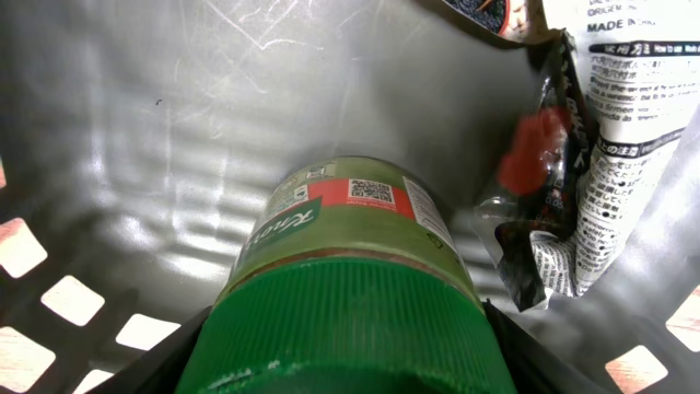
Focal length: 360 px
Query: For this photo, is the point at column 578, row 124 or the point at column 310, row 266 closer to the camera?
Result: point at column 310, row 266
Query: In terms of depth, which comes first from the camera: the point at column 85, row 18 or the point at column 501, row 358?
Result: point at column 501, row 358
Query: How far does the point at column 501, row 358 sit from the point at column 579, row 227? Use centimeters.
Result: 5.0
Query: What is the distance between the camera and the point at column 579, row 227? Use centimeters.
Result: 9.5
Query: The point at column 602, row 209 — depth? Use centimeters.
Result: 8.7
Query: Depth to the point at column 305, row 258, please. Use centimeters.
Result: 6.4
